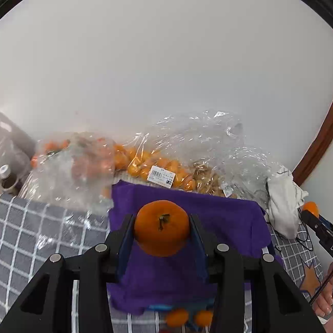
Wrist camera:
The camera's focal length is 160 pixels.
Please report how much more distance separates the camera from the single purple towel at (228,220) than from the point at (114,262). Give it in centimeters. Format: JSON
=> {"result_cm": 27.5}
Compute the depth of the point at (108,249) in camera coordinates. Give it in centimeters. Format: JSON
=> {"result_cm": 6.9}
What's the depth of the point at (49,197) in this frame, in centimeters? Format: JSON
=> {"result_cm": 22.3}
From where this photo was taken, how far away is the point at (271,100), in centimeters? Format: JSON
=> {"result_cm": 36.0}
Which of these two is further from the camera: the point at (103,124), the point at (127,202)? Format: JSON
=> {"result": "point at (103,124)"}
How far is the point at (204,157) from me, looking through this camera, in centimeters? Format: JSON
=> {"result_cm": 41.1}
